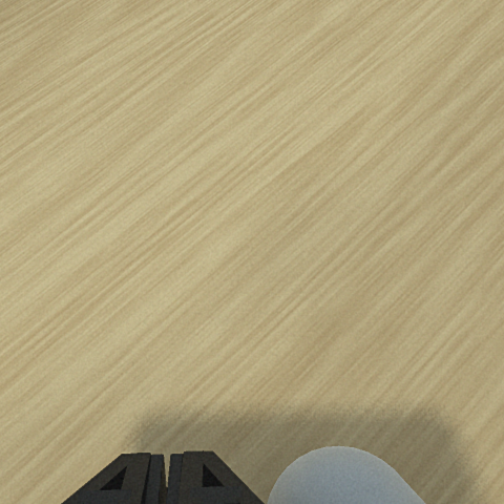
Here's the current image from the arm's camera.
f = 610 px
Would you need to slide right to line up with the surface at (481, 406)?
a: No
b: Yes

b

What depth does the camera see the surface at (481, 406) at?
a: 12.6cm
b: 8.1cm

a

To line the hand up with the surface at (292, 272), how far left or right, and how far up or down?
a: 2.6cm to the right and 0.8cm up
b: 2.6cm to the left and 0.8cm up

a

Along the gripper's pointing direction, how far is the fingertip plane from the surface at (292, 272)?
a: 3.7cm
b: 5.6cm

b

